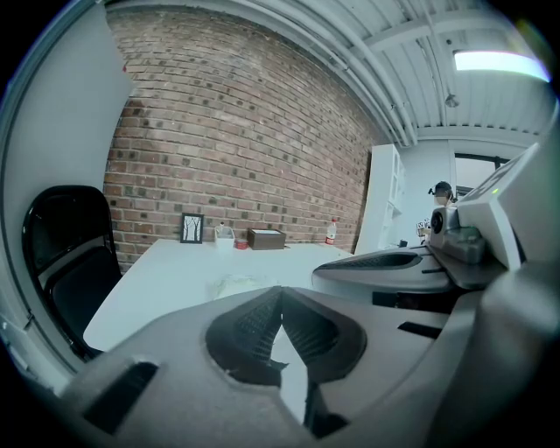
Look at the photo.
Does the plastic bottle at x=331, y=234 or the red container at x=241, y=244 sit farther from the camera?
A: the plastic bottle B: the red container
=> A
